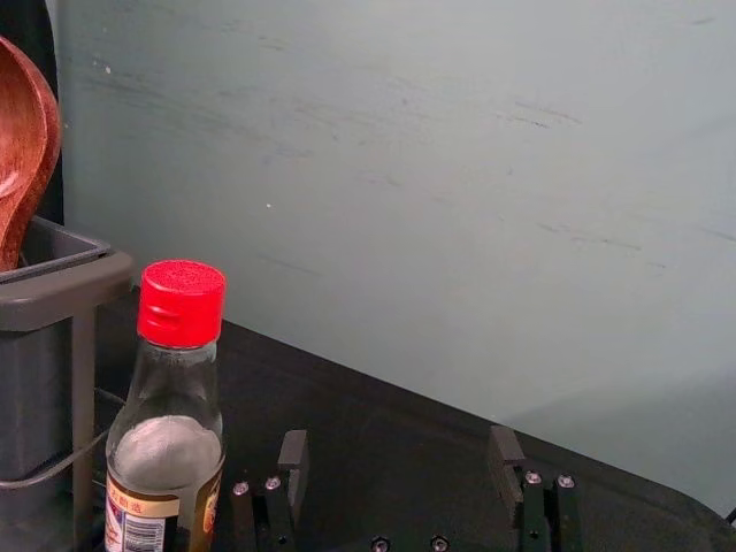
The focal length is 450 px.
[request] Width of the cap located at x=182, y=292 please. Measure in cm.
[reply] about 2.7 centimetres
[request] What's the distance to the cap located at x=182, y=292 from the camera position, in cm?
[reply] about 15.5 centimetres
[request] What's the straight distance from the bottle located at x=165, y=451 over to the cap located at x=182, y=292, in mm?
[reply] about 67 millimetres
